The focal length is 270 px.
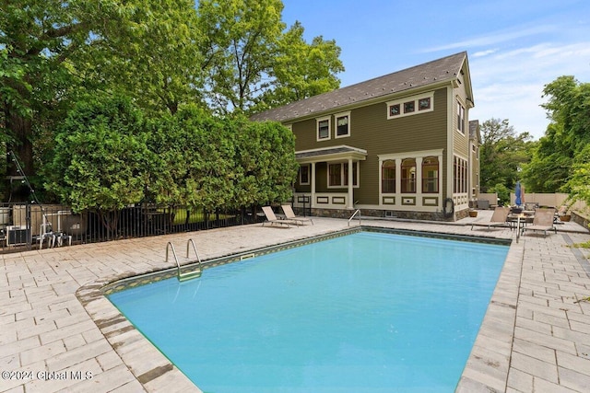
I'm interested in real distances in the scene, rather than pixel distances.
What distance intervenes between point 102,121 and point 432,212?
1335 cm

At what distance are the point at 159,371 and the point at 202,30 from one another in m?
23.8

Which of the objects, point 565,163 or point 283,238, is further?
point 565,163

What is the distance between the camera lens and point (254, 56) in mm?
23281

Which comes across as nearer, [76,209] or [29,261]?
[29,261]

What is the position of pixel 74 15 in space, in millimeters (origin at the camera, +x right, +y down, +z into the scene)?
(-6864, -5646, 8539)

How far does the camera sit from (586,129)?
52.2 feet

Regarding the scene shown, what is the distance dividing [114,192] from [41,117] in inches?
212

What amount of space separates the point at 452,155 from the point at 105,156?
1324 centimetres

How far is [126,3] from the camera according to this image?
29.0 feet

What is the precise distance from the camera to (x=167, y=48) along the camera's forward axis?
988 cm

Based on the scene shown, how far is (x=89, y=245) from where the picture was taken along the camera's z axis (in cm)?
796

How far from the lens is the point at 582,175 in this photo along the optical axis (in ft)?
12.9

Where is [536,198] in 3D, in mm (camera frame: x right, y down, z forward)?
(16553, 127, 18859)

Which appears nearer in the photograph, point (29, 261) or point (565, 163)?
point (29, 261)

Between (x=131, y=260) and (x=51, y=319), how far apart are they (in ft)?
10.1

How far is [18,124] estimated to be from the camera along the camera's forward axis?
9.50 meters

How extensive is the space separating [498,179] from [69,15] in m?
35.0

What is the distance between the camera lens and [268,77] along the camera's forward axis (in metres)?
24.8

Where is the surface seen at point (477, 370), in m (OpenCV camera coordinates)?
(1.54, 1.47, 2.32)

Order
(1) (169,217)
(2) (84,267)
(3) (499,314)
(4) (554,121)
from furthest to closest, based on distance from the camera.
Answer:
(4) (554,121)
(1) (169,217)
(2) (84,267)
(3) (499,314)

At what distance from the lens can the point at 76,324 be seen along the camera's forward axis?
3.16m

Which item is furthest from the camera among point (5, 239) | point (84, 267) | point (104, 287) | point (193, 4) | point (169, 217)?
point (193, 4)
